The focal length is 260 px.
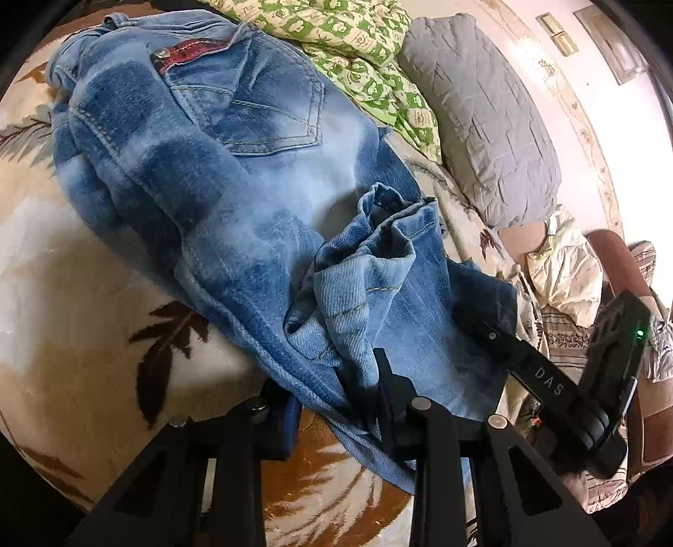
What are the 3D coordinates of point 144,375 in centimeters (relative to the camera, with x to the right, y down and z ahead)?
(-7.3, 3.3, 7.5)

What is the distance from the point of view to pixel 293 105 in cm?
13.0

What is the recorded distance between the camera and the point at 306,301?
0.09m

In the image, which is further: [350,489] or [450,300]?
[450,300]

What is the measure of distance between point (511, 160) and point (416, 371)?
53.1cm

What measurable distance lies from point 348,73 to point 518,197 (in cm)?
42.6

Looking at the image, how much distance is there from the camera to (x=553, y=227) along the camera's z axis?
1.959ft

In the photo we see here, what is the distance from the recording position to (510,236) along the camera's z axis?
0.62 metres

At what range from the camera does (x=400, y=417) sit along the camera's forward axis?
0.07 meters

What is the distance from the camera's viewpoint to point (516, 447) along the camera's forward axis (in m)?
0.05

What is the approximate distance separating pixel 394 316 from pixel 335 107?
14.4 centimetres

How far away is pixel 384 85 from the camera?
35.1cm

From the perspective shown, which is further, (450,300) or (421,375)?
(450,300)

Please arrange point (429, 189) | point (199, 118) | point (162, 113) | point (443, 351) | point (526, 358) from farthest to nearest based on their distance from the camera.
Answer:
point (429, 189), point (443, 351), point (526, 358), point (199, 118), point (162, 113)

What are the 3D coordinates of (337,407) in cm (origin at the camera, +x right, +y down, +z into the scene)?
(0.1, 4.8, 9.7)

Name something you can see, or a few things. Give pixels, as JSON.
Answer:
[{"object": "leaf-print bed blanket", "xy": [84, 320]}]

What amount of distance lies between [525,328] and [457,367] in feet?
1.35

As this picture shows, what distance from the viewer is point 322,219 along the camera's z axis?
150 mm
